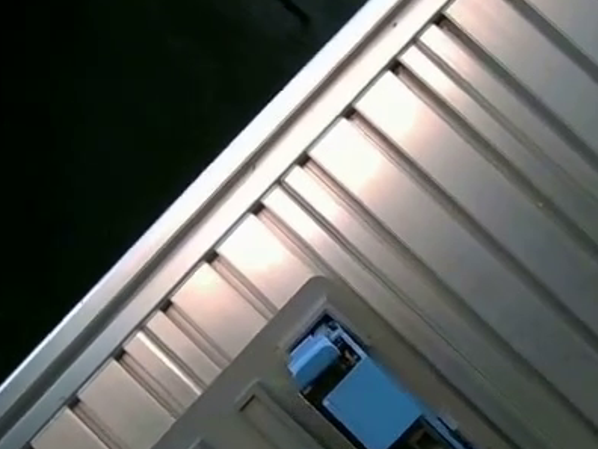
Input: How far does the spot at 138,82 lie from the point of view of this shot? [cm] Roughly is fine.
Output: 119 centimetres
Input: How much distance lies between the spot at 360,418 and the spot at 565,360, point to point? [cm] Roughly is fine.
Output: 20 centimetres
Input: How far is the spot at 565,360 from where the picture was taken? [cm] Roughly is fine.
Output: 34 centimetres
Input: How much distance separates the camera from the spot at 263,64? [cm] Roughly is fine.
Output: 117 centimetres
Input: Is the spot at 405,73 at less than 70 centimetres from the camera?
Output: yep
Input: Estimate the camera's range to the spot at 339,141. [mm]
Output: 358 millimetres
